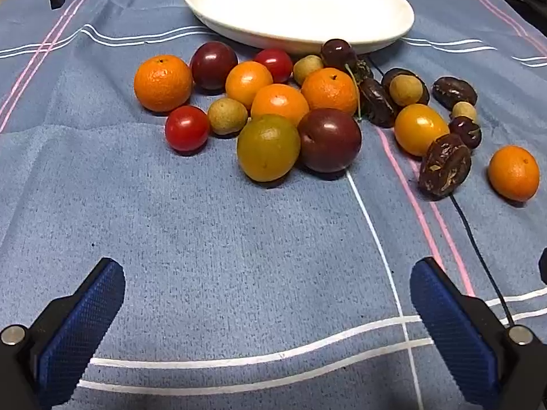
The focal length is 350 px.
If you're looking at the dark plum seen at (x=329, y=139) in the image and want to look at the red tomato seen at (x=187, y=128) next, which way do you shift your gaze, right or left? Left.
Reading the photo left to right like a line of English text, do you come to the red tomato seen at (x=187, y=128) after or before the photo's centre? Before.
